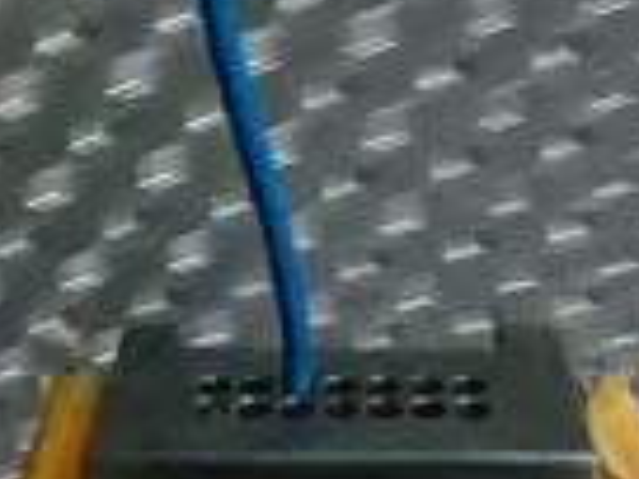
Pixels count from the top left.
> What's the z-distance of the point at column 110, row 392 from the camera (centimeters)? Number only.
12.0
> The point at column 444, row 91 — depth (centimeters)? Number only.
24.0
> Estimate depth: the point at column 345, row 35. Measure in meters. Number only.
0.231
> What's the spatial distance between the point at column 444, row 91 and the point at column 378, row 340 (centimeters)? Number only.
5.9
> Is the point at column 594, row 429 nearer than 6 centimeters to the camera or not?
nope
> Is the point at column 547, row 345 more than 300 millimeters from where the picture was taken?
nope
